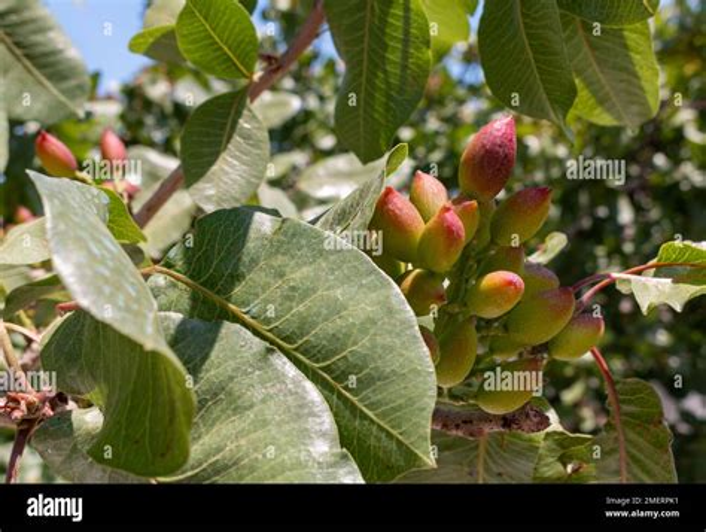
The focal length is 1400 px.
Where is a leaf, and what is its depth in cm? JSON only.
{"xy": [316, 325], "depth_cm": 33.0}
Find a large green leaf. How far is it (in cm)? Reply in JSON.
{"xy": [228, 418], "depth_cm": 31.4}
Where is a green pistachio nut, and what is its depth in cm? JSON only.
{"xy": [398, 225], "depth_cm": 35.8}
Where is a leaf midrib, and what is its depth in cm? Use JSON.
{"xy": [280, 346], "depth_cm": 33.4}
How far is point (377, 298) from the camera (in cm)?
32.2
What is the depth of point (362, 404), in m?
0.323
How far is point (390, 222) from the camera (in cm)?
35.8
